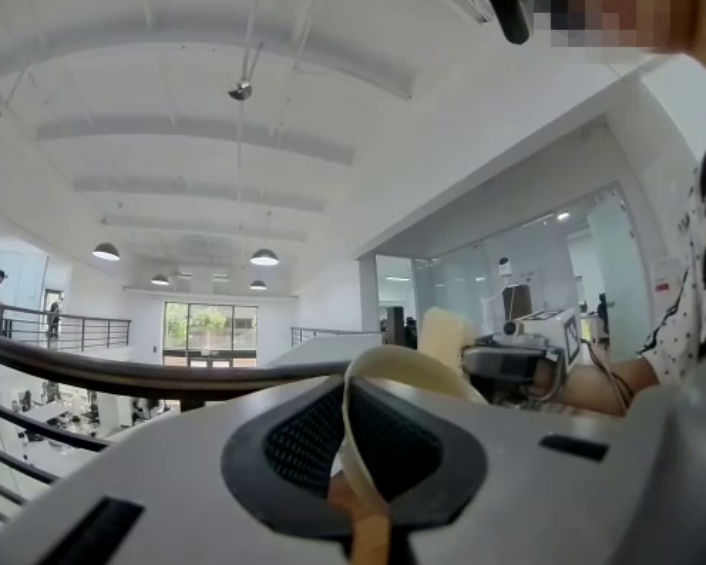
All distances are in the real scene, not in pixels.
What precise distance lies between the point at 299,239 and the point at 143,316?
6.035m

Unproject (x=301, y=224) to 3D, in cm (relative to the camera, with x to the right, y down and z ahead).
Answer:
(-128.2, -144.5, 509.9)

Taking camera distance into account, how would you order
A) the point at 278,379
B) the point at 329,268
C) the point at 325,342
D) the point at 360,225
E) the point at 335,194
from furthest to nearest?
the point at 329,268 > the point at 335,194 > the point at 360,225 > the point at 325,342 > the point at 278,379

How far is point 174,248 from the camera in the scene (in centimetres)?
512.0

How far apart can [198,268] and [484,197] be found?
23.452 ft

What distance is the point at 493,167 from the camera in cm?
137.9

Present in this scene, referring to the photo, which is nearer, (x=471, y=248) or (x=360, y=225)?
(x=360, y=225)

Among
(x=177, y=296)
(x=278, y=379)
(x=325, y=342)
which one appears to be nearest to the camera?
(x=278, y=379)

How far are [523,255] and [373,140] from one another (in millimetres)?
2833

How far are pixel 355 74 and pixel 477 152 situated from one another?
1.544 meters

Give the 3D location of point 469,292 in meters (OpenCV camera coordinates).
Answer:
(2.122, 0.195, 3.699)

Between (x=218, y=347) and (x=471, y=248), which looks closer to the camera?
(x=471, y=248)

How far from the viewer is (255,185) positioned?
12.249 ft

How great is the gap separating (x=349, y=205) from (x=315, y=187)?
0.997 meters

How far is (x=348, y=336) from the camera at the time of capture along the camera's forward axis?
2.279 metres

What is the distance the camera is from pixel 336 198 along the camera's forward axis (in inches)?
161.24

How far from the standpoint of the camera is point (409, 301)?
14.519ft

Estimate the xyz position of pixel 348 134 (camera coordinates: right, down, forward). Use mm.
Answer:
(-56, -2232, 2834)

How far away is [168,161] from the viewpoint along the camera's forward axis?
2.644 m

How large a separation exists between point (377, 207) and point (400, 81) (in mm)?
1597

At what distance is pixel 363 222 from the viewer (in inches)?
121.81

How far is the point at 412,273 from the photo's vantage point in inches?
173.83

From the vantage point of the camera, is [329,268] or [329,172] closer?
[329,172]
